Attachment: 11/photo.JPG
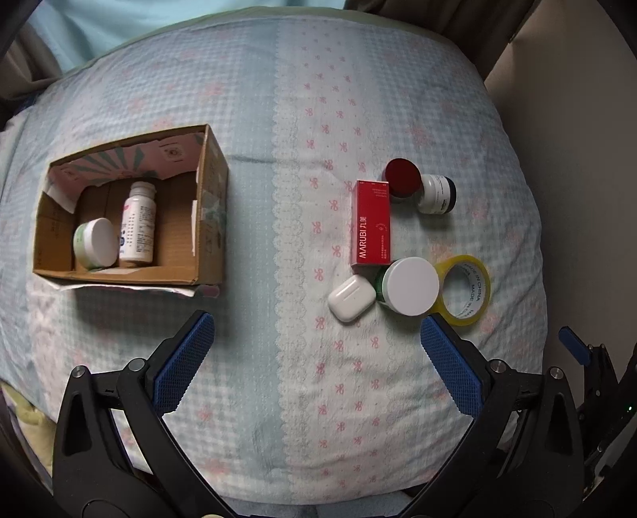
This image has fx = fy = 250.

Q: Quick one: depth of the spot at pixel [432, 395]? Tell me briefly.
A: Roughly 286 mm from the viewpoint.
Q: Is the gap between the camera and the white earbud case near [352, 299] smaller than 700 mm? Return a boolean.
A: true
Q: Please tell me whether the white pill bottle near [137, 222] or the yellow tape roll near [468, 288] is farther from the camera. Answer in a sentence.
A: I think the yellow tape roll.
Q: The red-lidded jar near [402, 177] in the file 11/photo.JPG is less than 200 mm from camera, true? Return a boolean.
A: false
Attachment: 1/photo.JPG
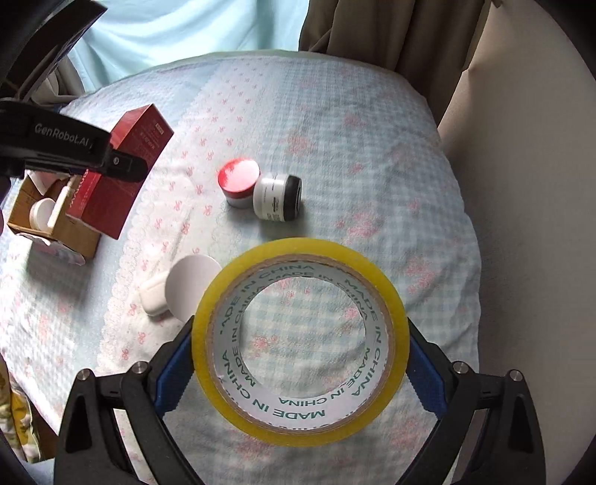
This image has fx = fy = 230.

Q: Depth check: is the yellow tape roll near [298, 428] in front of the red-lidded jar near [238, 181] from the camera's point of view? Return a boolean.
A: true
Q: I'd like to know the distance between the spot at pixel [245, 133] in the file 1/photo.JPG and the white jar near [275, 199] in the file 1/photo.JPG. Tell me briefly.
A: roughly 176 mm
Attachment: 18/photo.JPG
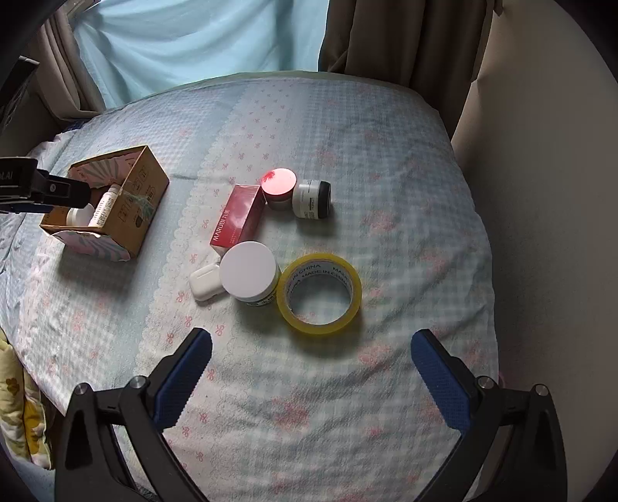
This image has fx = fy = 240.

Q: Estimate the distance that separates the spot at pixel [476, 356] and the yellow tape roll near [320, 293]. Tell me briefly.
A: Around 247 mm.
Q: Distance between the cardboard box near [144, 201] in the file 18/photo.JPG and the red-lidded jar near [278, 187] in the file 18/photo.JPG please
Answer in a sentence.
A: It's about 241 mm.
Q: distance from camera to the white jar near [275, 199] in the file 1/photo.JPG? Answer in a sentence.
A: That's 240 mm.
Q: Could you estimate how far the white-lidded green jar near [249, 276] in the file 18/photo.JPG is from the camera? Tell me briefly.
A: Roughly 265 mm.
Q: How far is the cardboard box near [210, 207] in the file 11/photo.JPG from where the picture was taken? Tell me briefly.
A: Approximately 250 mm.
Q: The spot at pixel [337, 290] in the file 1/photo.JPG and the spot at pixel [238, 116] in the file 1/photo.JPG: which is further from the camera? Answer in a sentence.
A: The spot at pixel [238, 116] in the file 1/photo.JPG is more distant.
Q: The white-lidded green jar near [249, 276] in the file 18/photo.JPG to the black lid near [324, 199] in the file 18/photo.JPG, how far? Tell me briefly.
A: Around 141 mm, point to point.
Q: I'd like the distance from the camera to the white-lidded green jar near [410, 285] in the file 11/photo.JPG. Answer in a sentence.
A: It's 272 mm away.
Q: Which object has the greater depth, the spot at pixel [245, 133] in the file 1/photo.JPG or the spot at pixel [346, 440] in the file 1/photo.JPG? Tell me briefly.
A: the spot at pixel [245, 133] in the file 1/photo.JPG
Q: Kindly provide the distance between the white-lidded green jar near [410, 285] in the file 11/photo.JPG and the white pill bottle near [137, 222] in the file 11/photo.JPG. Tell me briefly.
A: roughly 357 mm
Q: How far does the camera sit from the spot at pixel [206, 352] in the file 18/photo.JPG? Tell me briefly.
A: Around 106 mm.
